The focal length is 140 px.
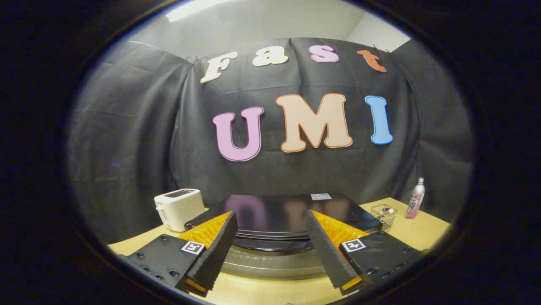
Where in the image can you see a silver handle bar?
(270, 263)

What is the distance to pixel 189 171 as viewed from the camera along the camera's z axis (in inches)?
30.93

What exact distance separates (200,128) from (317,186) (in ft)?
2.57

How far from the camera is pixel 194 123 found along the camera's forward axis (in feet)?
2.53

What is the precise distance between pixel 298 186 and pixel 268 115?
43.2 cm

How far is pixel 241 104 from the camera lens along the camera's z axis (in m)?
0.70

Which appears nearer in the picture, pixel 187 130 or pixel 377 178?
pixel 377 178

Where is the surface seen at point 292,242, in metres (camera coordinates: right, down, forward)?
(0.026, 0.137, 0.161)

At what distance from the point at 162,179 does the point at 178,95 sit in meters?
0.74

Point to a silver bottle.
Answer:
(415, 199)

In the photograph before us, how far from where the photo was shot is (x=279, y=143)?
66.4 cm

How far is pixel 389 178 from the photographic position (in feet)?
1.85

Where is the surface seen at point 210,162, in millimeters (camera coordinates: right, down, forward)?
(-371, 26, 758)

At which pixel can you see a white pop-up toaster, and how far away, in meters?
(179, 207), 0.395 meters

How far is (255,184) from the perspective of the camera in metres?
0.71

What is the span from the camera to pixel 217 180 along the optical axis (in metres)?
0.75

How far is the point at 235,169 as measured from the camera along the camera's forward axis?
72.7 cm

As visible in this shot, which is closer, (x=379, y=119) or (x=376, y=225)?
(x=376, y=225)

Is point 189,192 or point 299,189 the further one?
point 299,189

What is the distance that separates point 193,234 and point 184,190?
2.016 feet

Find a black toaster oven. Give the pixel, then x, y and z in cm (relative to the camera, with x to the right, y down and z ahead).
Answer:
(291,212), at (3.5, 12.4, 25.5)

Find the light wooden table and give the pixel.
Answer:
(422, 231)

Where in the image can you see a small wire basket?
[383, 215]
